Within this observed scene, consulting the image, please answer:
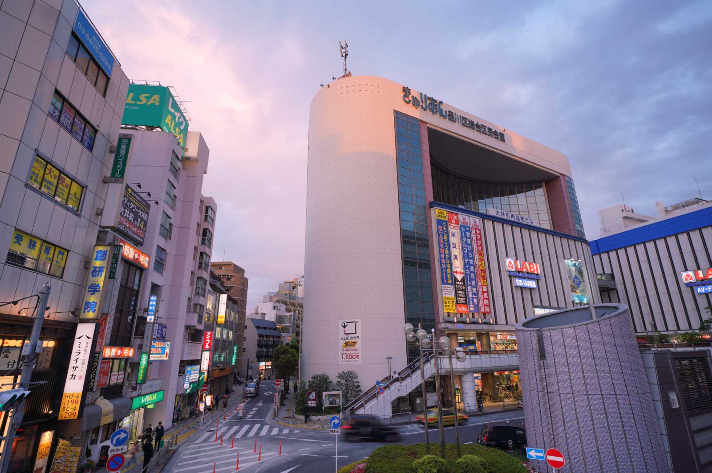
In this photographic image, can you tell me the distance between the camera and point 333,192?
52250 millimetres

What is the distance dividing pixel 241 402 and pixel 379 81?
53.3 m

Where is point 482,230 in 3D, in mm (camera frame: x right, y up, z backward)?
(19427, 888, -56594)

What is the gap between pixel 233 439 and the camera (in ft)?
97.6

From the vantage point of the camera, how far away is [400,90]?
57.8m

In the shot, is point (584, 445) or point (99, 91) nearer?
point (584, 445)

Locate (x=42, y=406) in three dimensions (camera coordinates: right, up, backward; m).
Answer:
(-15.45, -8.37, -18.20)

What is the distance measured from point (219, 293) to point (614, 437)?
54.9 m

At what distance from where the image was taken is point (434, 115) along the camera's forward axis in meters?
60.8

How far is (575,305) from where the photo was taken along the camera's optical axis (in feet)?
202

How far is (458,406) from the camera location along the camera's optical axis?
43.9 metres

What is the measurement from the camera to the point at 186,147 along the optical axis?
42.4 metres

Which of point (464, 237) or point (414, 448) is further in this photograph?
point (464, 237)

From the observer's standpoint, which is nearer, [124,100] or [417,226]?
[124,100]

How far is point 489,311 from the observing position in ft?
172

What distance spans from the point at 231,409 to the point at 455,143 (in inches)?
2121

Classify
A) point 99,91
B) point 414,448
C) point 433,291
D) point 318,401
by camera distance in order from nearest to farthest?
1. point 414,448
2. point 99,91
3. point 318,401
4. point 433,291

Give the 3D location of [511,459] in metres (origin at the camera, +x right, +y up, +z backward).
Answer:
(6.71, -9.65, -15.97)

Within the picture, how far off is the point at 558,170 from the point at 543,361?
231ft

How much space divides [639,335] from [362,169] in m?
54.2

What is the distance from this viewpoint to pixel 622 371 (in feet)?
47.2

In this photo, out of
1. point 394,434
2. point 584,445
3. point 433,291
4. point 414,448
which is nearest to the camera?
point 584,445

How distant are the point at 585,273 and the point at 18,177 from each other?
2992 inches
